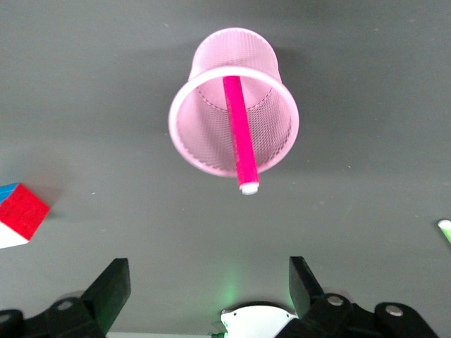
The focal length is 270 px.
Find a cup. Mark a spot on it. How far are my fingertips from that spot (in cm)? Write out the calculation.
Where the fingertips would meet: pixel (210, 275), depth ≈ 16.4 cm
Cup: pixel (201, 130), depth ≈ 23.5 cm
Forward = object depth - fingertip depth = 23.5 - 16.4 = 7.1 cm
Right of the fingertips ≈ -1.2 cm
Down from the fingertips ≈ -9.8 cm
Straight-line distance = √(forward² + right² + down²) = √(7.1² + (-1.2)² + (-9.8)²) = 12.2 cm
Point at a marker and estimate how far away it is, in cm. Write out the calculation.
Pixel: (239, 130)
Edge pixels: (233, 136), (250, 133)
Size in pixels = √((250 - 233)² + (136 - 133)²) = 17 px
True size ≈ 1.3 cm
Distance from the camera = focal length × true size / size in pixels = 270 × 1.3 / 17 = 20.6 cm
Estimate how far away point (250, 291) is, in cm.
58.3
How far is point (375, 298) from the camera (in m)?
0.59
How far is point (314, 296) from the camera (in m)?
0.11
